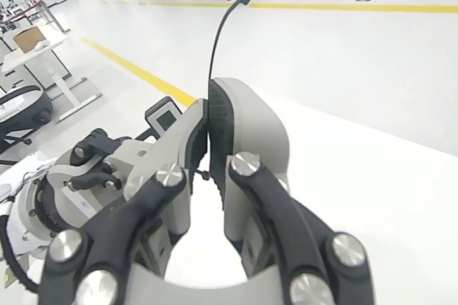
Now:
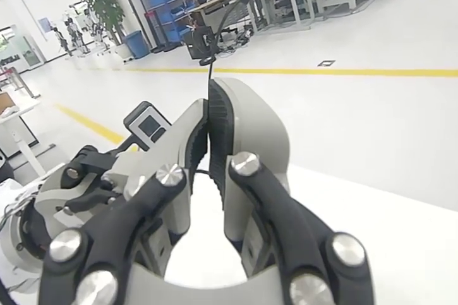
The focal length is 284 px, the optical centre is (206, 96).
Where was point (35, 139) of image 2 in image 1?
[68, 73]
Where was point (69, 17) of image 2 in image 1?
out of view
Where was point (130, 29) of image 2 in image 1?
out of view
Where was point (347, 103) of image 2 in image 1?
[383, 44]
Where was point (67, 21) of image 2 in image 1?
out of view
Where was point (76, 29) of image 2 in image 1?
out of view
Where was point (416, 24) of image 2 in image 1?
out of view
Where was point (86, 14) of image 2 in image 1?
out of view
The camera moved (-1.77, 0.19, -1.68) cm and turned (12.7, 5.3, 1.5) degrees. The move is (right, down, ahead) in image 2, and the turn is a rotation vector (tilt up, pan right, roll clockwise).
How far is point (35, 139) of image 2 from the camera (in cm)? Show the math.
Match in image 1: (68, 73)
Lens distortion: small
With the camera's turn undone = (68, 73) rotated by (-12.7, -5.3, -1.5) degrees = (33, 141)
Disparity in x = 33 - 35 = -2 px, too small to triangulate
Estimated depth ~ 358.0 cm
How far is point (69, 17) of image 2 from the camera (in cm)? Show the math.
Match in image 1: out of view, so can't triangulate
Estimated depth ~ 712.0 cm
